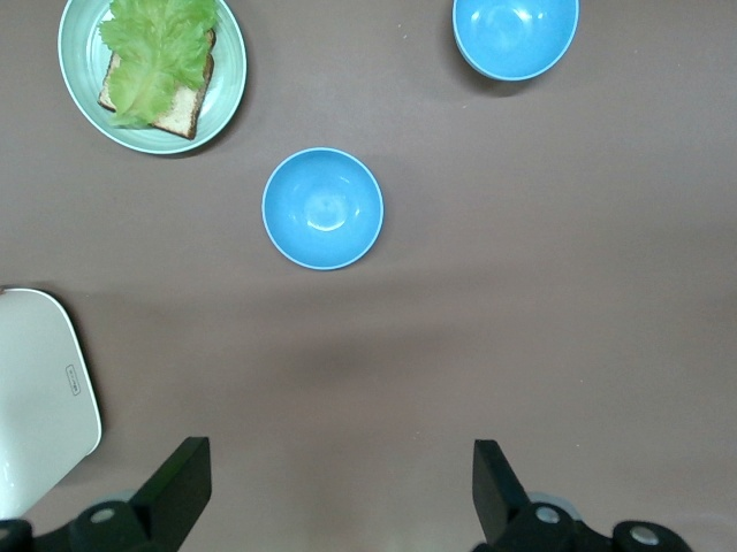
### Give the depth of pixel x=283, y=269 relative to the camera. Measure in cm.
56 cm

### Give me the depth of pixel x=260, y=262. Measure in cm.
56 cm

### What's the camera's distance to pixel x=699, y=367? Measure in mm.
607 mm

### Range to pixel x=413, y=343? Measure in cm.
58 cm

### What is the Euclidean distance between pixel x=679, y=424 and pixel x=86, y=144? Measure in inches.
34 in

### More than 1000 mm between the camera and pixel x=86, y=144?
no

